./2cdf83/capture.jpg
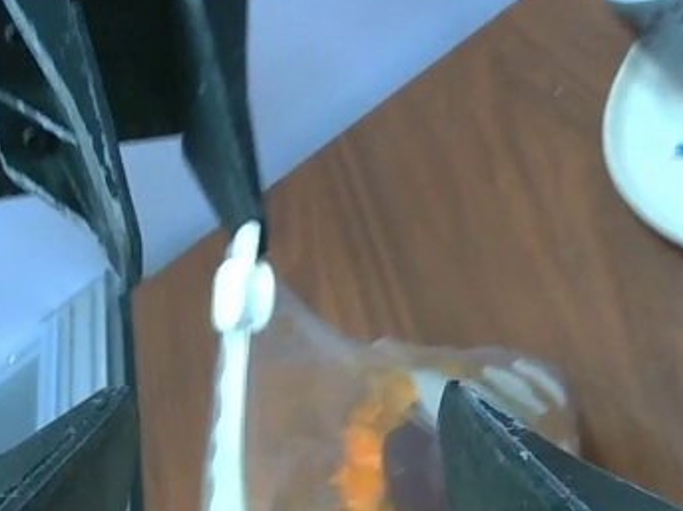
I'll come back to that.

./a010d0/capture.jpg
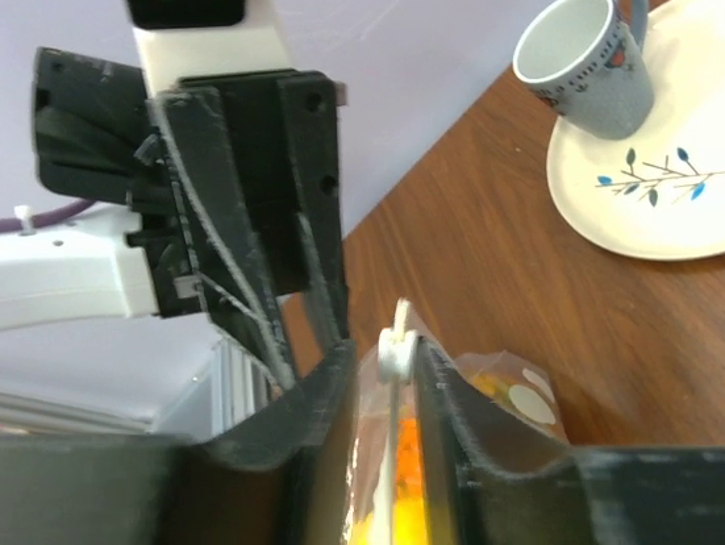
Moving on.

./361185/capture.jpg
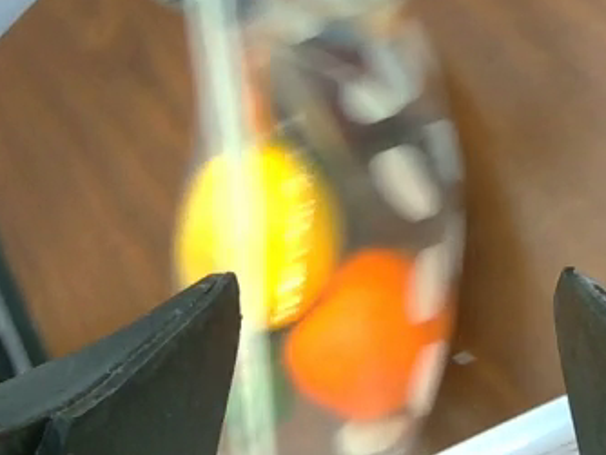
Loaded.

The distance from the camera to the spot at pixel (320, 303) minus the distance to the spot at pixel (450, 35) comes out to -0.15 metres.
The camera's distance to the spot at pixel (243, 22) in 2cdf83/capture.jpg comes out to 0.20 metres.
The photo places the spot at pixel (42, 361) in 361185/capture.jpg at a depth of 0.52 metres.
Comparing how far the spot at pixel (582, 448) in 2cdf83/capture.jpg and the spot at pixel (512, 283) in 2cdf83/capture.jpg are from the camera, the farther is the spot at pixel (512, 283) in 2cdf83/capture.jpg.
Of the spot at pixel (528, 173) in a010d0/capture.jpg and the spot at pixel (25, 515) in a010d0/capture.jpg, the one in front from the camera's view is the spot at pixel (25, 515) in a010d0/capture.jpg.
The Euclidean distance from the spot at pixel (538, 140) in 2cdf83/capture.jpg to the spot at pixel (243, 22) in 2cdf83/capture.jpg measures 0.32 metres.
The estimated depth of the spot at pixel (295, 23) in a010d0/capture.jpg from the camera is 0.47 metres.
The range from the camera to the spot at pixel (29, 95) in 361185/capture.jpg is 0.59 metres.
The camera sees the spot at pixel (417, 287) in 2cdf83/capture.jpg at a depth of 0.49 metres.
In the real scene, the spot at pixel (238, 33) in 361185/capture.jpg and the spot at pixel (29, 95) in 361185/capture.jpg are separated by 0.45 metres, point to point.
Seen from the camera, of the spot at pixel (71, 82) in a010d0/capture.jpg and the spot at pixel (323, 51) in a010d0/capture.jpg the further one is the spot at pixel (323, 51) in a010d0/capture.jpg.
